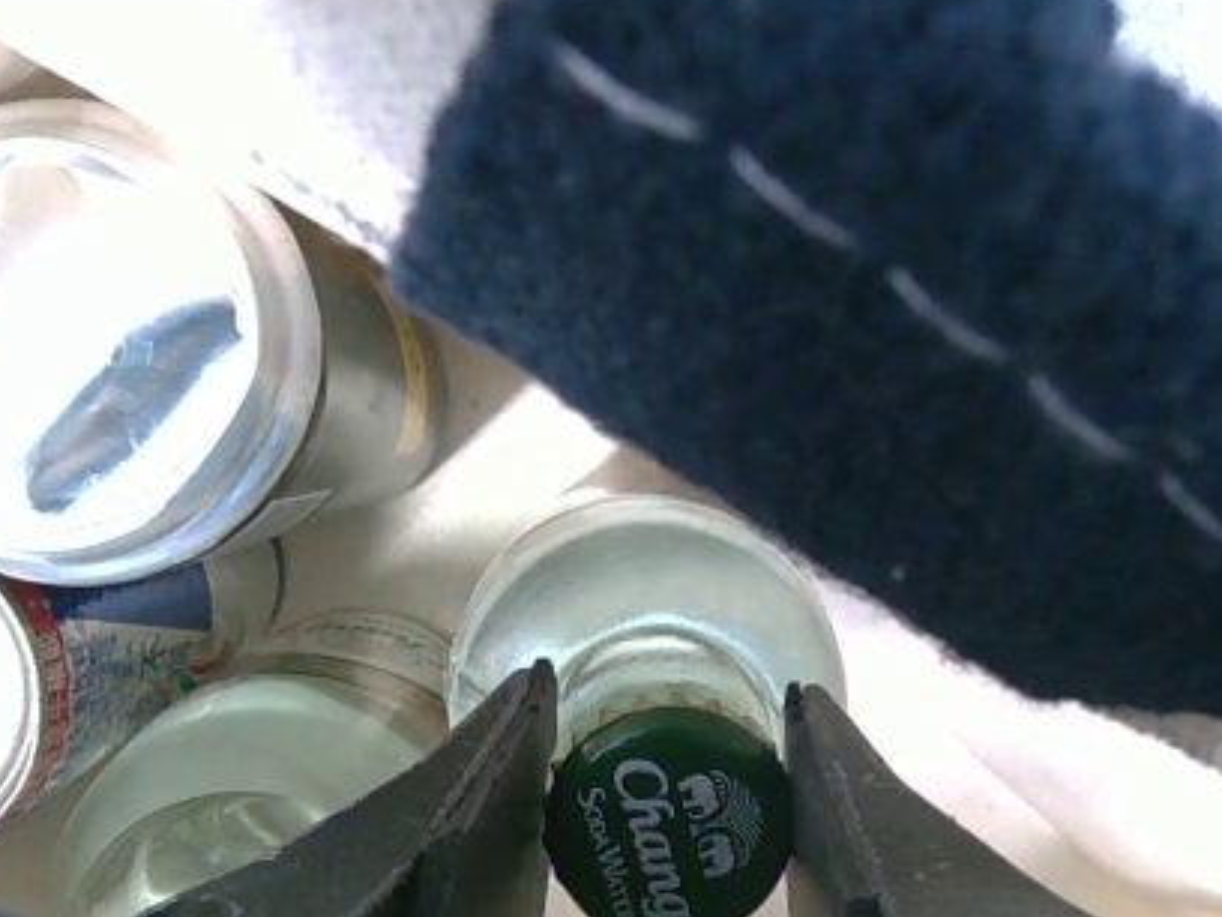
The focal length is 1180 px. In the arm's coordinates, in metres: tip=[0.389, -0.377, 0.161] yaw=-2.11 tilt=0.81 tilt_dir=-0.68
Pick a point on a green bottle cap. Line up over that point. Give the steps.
Green bottle cap: pixel (690, 804)
Going straight down, the gripper lands at: (619, 592)
Gap right in the picture ≈ -0.004 m
Gap up in the picture ≈ 0.001 m
Picture right, in the arm's axes = (cos(yaw), sin(yaw)) = (cos(-2.11), sin(-2.11)) = (-0.513, -0.858)
Picture up, in the arm's axes = (-sin(yaw), cos(yaw)) = (0.858, -0.513)
Move = gap right × picture right + gap up × picture up = -0.004 × (-0.513, -0.858) + 0.001 × (0.858, -0.513) = (0.003, 0.003) m
Target = tip + move = (0.389, -0.377) + (0.003, 0.003) = (0.392, -0.374) m
Length of the move = √(0.003² + 0.003²) = 0.004 m
Lined up to begin with (within 0.02 m)? 0.004 < 0.02, so yes
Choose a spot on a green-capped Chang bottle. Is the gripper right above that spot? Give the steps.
Green-capped Chang bottle: pixel (678, 624)
Going straight down, the gripper lands at: (619, 592)
Gap right in the picture ≈ 0.002 m
Gap up in the picture ≈ 0.009 m (measured parallel to the ground, though from here the point appears below the landing spot)
Picture right, in the arm's axes = (cos(yaw), sin(yaw)) = (cos(-2.11), sin(-2.11)) = (-0.513, -0.858)
Picture up, in the arm's axes = (-sin(yaw), cos(yaw)) = (0.858, -0.513)
Move = gap right × picture right + gap up × picture up = 0.002 × (-0.513, -0.858) + 0.009 × (0.858, -0.513) = (0.007, -0.006) m
Target = tip + move = (0.389, -0.377) + (0.007, -0.006) = (0.396, -0.383) m
Length of the move = √(0.007² + (-0.006)²) = 0.009 m
Lined up (within 0.02 m)? 0.009 < 0.02, so yes
